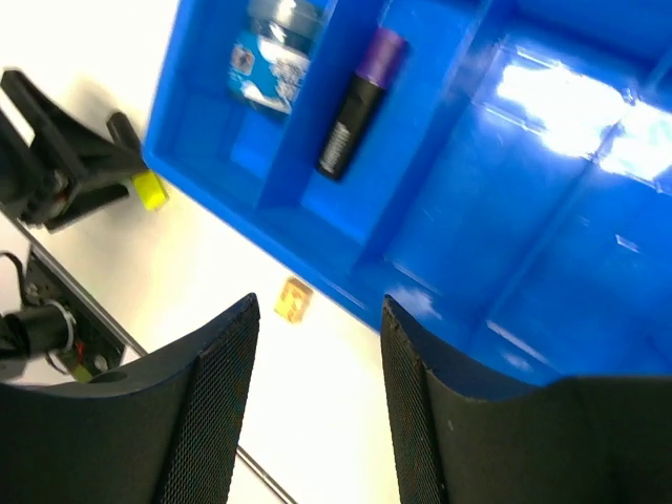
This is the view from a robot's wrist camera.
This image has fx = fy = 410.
Operator: Are the gripper and the black purple-capped marker aligned to within 50 millimeters? Reply YES or NO.
Robot: YES
Operator: Are the gripper and the blue roll aligned to within 20 millimeters? Reply YES or NO.
Robot: NO
Operator: Teleop check — nudging the hand 80 millimeters forward, would it still be short of the blue roll? Reply YES or NO.
Robot: YES
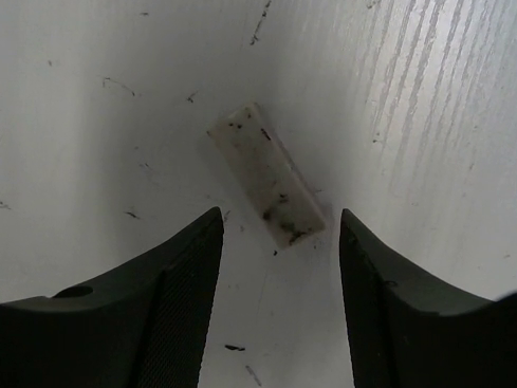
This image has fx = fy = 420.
Operator: Are the gripper and the pale grey block aligned to within 30 millimeters? Reply YES or NO.
Robot: YES
